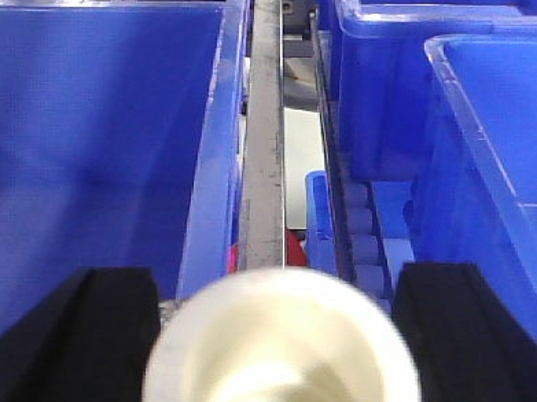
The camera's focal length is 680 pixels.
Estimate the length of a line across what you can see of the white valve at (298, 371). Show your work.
Actual size: about 3.5 cm
Edges: (147, 371), (416, 371)
Size in pixels = 416 - 147 = 269 px
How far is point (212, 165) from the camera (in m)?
0.340
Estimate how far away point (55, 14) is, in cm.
49.2
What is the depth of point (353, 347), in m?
0.096
